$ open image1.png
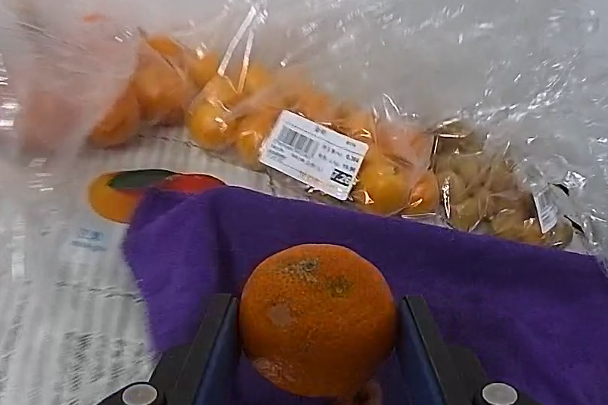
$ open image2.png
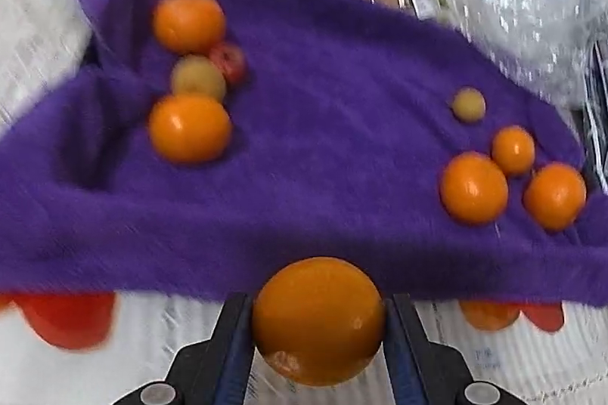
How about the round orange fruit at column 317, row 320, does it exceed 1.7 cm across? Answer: yep
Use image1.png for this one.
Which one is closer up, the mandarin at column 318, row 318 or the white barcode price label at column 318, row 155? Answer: the mandarin
